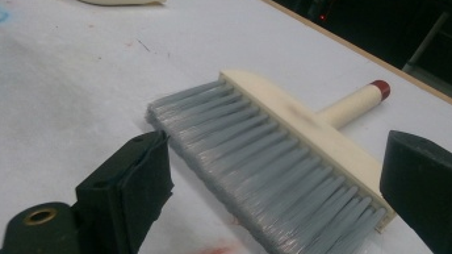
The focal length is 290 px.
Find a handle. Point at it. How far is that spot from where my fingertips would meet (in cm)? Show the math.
Where the fingertips would meet: pixel (275, 154), depth ≈ 11.2 cm
Handle: pixel (360, 101), depth ≈ 26.4 cm
Forward = object depth − fingertip depth = 26.4 − 11.2 = 15.2 cm
Right of the fingertips ≈ 9.1 cm
Down from the fingertips ≈ -4.0 cm
Total distance = √(forward² + right² + down²) = √(15.2² + 9.1² + (-4.0)²) = 18.2 cm
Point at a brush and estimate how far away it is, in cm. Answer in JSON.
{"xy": [291, 177], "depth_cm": 17.1}
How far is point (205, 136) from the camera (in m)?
0.177
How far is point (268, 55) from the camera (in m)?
0.329
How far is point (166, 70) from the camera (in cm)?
24.8
